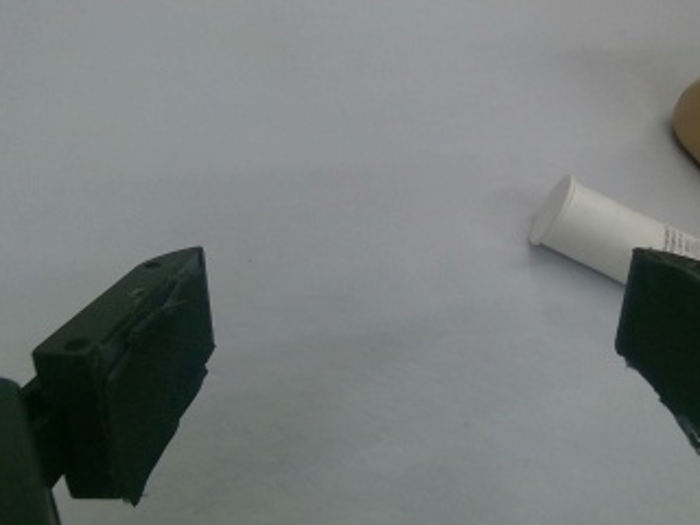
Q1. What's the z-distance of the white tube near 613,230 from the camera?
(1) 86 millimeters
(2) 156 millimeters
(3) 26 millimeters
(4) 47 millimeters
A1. (2)

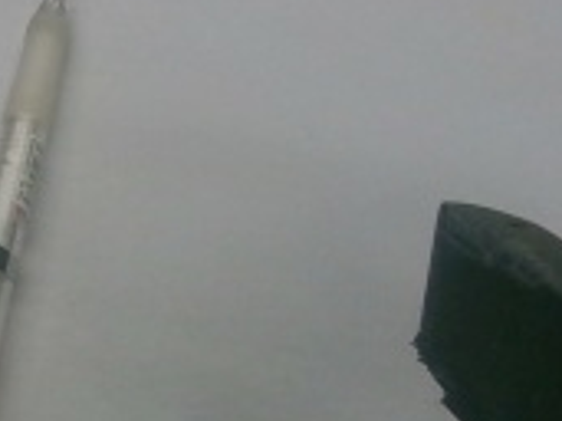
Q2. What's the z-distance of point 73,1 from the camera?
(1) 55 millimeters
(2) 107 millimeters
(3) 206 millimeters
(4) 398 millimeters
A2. (3)

